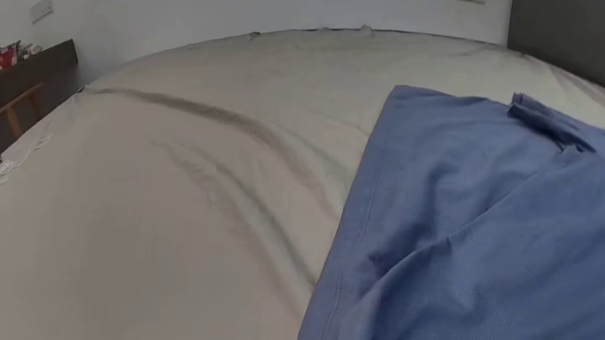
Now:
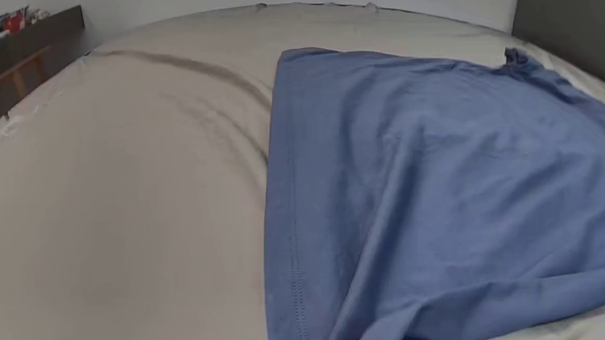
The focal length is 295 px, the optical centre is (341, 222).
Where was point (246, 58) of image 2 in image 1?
[244, 96]
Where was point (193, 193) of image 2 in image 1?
[198, 273]
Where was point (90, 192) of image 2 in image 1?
[84, 265]
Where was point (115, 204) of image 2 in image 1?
[112, 284]
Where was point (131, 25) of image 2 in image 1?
[125, 59]
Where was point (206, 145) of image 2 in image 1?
[207, 209]
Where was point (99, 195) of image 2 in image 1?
[94, 270]
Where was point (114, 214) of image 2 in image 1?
[112, 298]
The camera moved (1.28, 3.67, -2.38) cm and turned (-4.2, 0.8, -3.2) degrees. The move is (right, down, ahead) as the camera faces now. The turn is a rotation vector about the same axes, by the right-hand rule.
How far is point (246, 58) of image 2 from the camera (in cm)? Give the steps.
Same point in image 1: (244, 96)
Lens distortion: too large to triangulate
Depth ~ 42.9 cm
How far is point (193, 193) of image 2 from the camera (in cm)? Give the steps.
Same point in image 1: (198, 273)
Lens distortion: too large to triangulate
Depth ~ 19.9 cm
